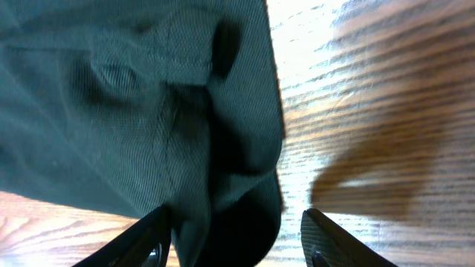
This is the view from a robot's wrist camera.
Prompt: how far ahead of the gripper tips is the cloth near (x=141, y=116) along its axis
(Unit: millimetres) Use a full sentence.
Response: For the fingertips to be even with the cloth near (x=141, y=116), the arm must advance 19 millimetres.

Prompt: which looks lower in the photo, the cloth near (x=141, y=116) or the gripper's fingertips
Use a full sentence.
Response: The gripper's fingertips are lower in the photo.

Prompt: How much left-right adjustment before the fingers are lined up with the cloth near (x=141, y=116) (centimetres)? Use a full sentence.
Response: Laterally, the cloth near (x=141, y=116) lies away from the gripper tips by 3.8 centimetres left.

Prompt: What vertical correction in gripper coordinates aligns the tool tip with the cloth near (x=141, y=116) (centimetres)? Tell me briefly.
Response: Move the gripper 3.7 centimetres up.

